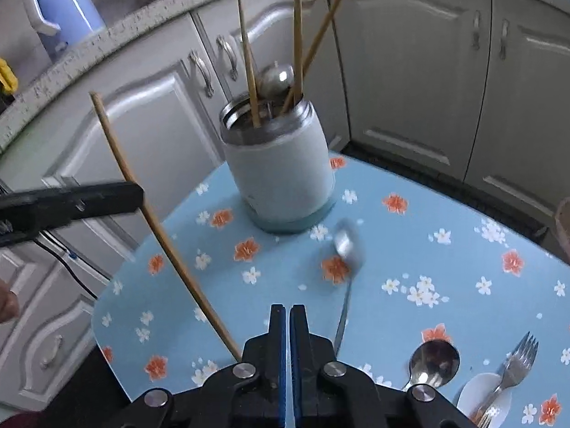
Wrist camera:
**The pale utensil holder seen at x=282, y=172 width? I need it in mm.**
It measures about 94 mm.

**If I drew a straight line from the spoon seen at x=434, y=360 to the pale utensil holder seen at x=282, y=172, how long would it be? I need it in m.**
Estimated: 0.204 m.

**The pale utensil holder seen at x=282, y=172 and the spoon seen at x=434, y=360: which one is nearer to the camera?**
The spoon is closer.

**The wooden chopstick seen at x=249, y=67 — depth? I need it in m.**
I'd estimate 0.238 m.

